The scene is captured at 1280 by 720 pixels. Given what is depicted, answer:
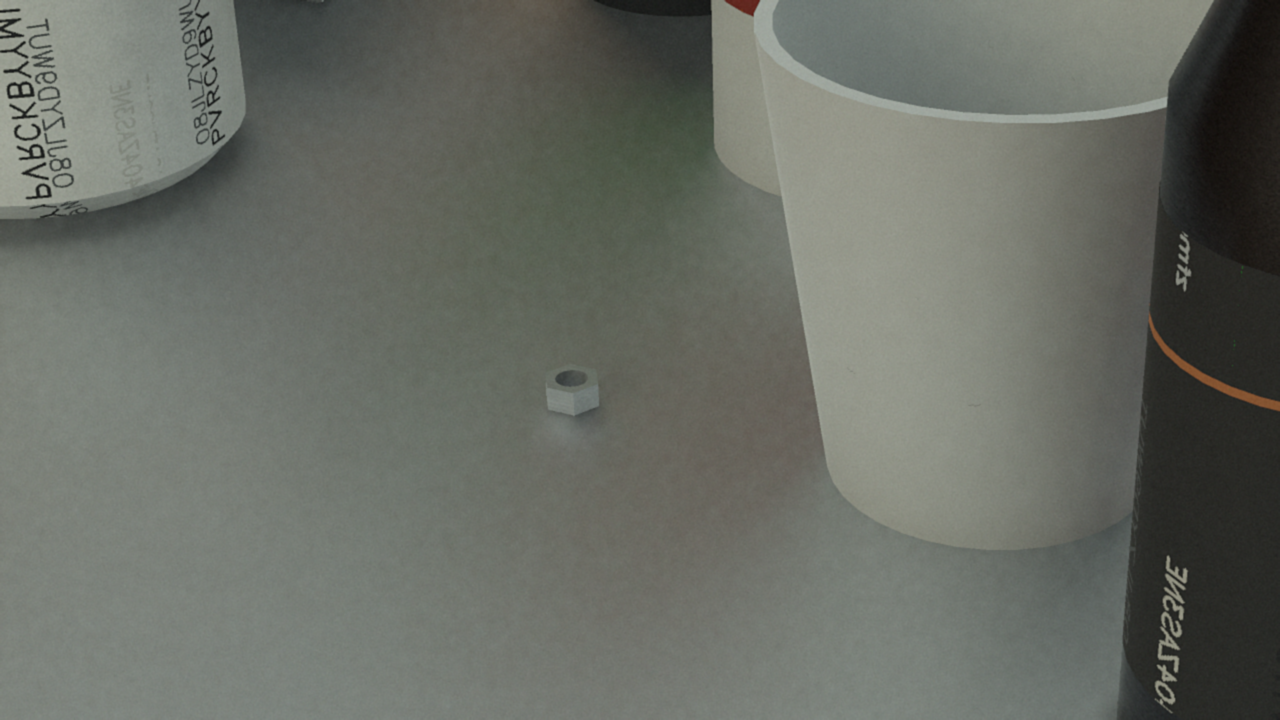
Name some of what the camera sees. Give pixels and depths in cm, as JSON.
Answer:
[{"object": "cup", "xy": [975, 249], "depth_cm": 37.0}]

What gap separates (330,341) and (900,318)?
0.457 feet

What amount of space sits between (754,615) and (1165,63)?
0.119 metres

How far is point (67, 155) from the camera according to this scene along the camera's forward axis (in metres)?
0.519

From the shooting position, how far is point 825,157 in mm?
376

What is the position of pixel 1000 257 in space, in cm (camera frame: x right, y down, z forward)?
(5.5, -1.6, 37.0)

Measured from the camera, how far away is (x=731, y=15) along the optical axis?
1.708 ft

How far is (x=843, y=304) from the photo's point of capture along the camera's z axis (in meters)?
0.392

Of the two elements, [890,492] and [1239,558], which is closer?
[1239,558]

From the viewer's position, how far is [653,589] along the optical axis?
1.313 ft

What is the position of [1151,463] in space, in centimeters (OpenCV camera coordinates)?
(7.1, 1.4, 33.4)

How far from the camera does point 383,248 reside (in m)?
0.513

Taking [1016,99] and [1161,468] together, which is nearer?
[1161,468]

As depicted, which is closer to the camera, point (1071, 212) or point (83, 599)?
point (1071, 212)

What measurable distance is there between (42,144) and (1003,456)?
23.2cm

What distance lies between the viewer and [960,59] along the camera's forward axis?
43.1cm

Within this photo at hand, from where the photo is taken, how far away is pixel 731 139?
536mm

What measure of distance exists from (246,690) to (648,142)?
213 mm
